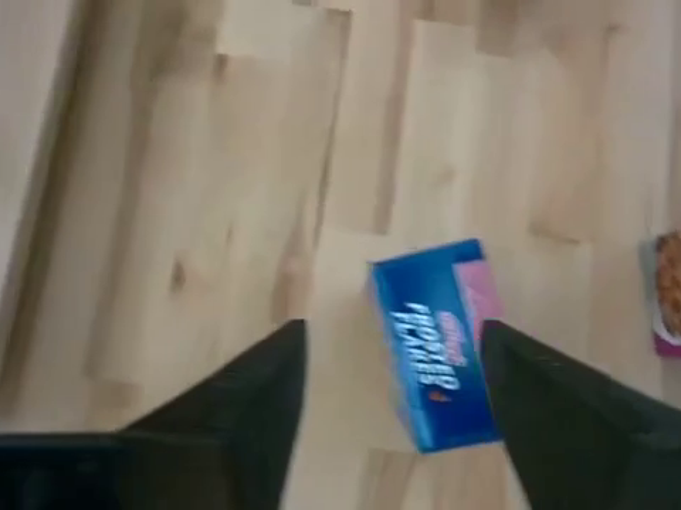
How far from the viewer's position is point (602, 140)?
0.978 feet

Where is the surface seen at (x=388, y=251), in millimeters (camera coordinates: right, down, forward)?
(30, -2, 288)

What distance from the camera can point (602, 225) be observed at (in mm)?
289

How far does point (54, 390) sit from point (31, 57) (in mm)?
195

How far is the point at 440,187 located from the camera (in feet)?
0.97

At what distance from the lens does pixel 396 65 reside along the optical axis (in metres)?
0.31

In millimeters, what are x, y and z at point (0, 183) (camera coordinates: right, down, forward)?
(-185, -39, 253)

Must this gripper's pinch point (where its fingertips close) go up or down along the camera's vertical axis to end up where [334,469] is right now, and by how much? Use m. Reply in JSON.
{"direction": "down", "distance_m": 0.106}

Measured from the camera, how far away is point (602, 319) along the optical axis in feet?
0.92

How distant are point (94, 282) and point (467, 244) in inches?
9.21

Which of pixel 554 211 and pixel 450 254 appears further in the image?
pixel 554 211

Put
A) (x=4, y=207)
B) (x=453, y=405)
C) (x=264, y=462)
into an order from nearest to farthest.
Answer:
(x=264, y=462), (x=453, y=405), (x=4, y=207)

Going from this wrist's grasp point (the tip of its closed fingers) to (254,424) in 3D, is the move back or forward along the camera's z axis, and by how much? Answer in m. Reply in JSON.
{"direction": "back", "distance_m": 0.042}

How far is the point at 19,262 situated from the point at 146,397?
10.3 centimetres

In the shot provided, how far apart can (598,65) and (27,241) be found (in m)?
0.37

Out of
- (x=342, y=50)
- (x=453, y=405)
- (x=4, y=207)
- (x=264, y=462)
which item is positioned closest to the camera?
(x=264, y=462)

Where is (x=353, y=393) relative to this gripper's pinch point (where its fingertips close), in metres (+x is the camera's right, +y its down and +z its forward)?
(-0.005, 0.063, 0.165)

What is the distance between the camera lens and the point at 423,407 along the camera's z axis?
6.09 inches

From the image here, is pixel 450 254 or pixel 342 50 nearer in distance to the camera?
pixel 450 254

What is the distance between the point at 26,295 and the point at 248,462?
28.7 cm

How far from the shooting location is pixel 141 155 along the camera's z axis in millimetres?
301

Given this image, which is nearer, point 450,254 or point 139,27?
point 450,254

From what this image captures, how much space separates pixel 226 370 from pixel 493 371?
5.5 centimetres

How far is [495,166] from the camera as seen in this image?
0.30 m

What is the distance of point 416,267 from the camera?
0.540ft

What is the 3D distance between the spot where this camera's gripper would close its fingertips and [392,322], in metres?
0.05

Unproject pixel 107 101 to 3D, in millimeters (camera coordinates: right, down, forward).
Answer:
(-154, -102, 308)
